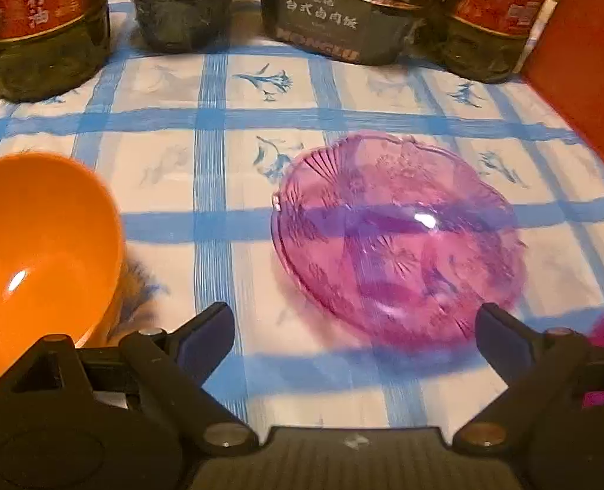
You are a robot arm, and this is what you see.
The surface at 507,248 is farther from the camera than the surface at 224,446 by 10.8 inches.
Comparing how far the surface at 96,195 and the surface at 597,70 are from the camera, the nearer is the surface at 96,195.
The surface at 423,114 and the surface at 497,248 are 6.6 inches apart.
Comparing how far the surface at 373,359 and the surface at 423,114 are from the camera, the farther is the surface at 423,114.
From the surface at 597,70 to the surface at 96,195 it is 20.4 inches.
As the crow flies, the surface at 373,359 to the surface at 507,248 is 6.1 inches.
